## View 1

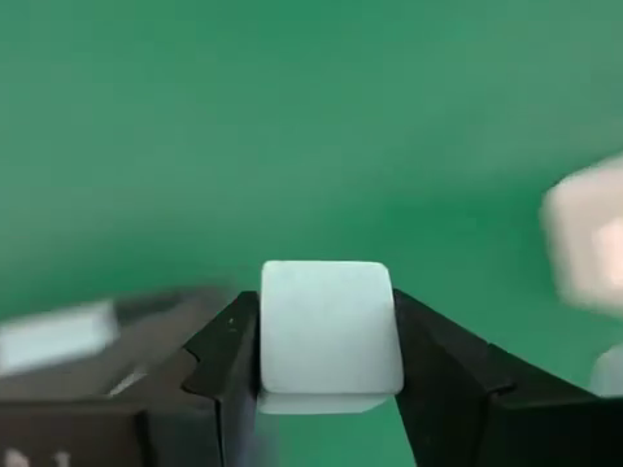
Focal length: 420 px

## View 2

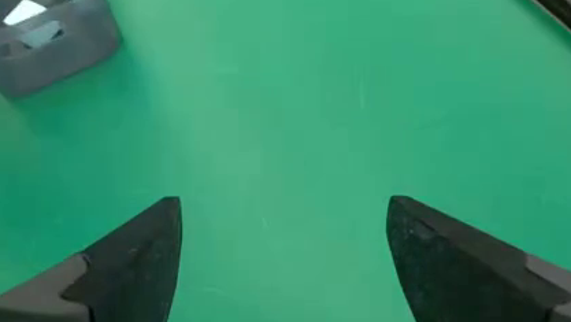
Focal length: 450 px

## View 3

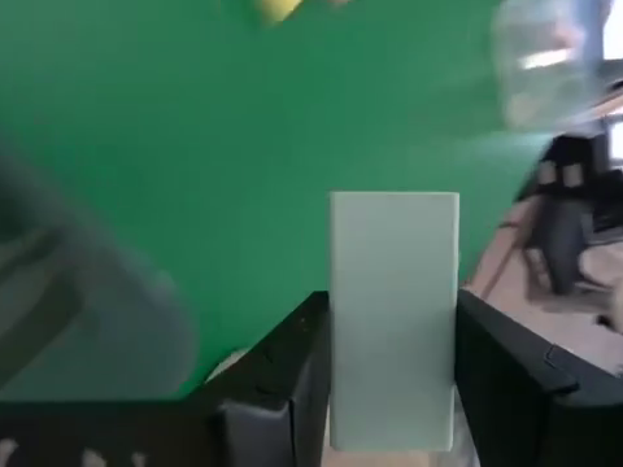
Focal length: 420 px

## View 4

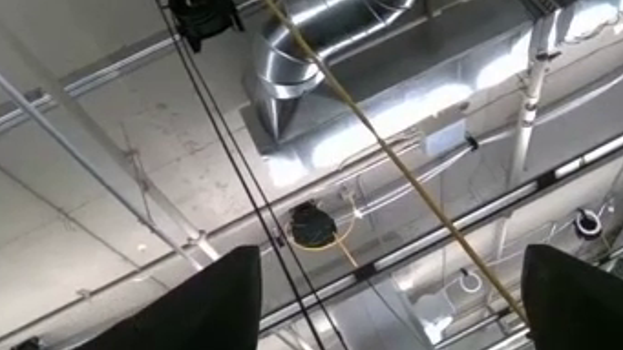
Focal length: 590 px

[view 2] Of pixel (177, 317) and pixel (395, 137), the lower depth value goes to pixel (177, 317).
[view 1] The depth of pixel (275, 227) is 31.3 centimetres.
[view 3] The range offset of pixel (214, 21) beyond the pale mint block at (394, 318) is 11.5 centimetres.
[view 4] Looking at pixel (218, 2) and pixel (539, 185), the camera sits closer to pixel (218, 2).
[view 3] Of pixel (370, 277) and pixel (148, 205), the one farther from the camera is pixel (148, 205).
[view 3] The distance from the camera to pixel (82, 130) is 18.1 centimetres.
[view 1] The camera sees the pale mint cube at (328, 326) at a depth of 9.2 centimetres.
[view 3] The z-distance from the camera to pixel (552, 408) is 5.4 centimetres.
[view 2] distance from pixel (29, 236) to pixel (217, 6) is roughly 25.8 centimetres
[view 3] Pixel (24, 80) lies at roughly 16.6 centimetres from the camera.
